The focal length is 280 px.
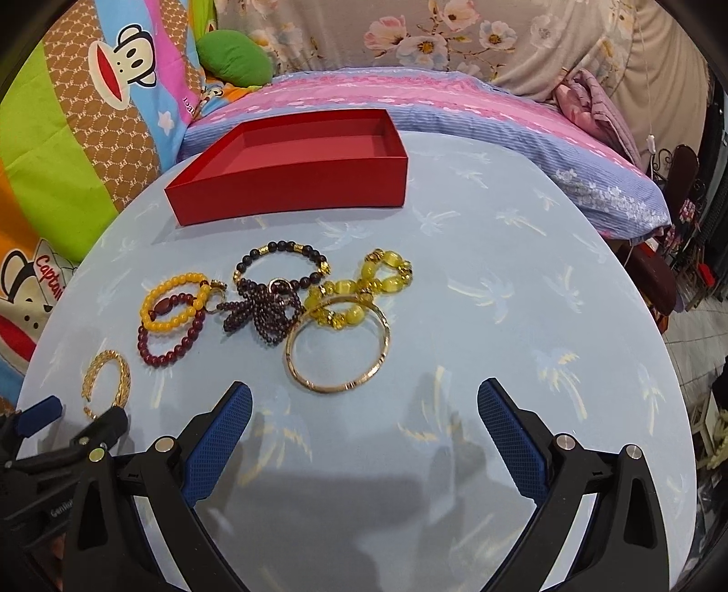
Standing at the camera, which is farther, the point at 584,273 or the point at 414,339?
the point at 584,273

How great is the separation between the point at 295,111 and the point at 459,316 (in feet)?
1.648

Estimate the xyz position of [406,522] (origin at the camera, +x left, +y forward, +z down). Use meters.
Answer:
(-0.019, 0.102, 0.100)

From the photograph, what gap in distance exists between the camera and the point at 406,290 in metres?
0.189

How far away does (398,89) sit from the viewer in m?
0.604

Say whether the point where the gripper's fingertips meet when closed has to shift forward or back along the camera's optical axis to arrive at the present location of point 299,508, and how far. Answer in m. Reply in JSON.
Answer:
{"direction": "back", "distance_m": 0.023}

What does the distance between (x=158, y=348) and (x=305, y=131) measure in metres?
0.387

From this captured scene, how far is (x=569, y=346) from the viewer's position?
156mm

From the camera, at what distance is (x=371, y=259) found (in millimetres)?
196

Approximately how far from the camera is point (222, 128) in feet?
1.443

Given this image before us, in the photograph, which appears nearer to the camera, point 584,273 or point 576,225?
point 584,273

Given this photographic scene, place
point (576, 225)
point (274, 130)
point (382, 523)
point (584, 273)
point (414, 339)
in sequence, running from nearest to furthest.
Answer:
point (382, 523) → point (414, 339) → point (584, 273) → point (576, 225) → point (274, 130)

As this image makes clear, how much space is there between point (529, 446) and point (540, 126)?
757 millimetres

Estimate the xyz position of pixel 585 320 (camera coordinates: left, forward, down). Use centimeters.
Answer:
(-17.0, 16.9, 1.1)

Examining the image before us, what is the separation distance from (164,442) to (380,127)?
46.7 cm

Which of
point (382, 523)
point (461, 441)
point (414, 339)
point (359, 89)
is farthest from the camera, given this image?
point (359, 89)

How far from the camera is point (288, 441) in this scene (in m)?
0.128

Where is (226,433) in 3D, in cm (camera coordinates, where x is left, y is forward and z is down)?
(5.0, 8.6, 4.6)

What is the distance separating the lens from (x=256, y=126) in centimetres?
36.8

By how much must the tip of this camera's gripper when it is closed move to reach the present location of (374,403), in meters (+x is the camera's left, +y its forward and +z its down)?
(-0.004, 0.012, 0.014)

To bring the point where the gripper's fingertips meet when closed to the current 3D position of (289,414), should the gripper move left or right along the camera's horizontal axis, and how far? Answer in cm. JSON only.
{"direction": "left", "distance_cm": 4.1}

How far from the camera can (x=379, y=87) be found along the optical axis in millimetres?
621

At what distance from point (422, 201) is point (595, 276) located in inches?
7.39

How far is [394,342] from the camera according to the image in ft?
0.540

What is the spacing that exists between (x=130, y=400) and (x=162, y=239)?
18.4cm

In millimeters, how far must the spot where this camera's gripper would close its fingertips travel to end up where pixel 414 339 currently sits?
48

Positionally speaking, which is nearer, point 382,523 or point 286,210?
point 382,523
